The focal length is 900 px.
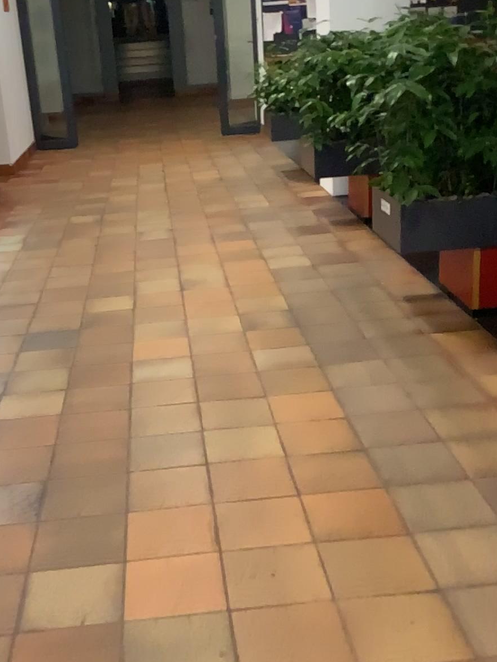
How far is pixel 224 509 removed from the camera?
256 cm

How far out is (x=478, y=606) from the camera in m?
2.09

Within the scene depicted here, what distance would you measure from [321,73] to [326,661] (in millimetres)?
2856

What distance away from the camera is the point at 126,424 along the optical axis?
3119mm

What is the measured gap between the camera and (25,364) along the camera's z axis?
3.71 metres

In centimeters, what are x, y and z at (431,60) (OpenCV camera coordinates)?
(75, -110, 366)

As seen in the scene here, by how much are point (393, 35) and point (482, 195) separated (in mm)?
792

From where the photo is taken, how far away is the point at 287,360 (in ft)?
11.9

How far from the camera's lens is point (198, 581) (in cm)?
224

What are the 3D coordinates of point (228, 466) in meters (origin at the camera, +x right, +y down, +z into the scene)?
(-0.06, 0.42, 2.80)

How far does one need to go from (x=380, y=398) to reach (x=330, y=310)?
101cm

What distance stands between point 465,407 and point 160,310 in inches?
66.5

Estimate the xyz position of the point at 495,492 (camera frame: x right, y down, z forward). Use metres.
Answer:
(0.69, 0.45, 2.58)

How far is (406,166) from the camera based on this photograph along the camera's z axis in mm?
3704

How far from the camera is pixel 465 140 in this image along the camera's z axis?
3675 mm

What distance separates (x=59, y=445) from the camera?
118 inches
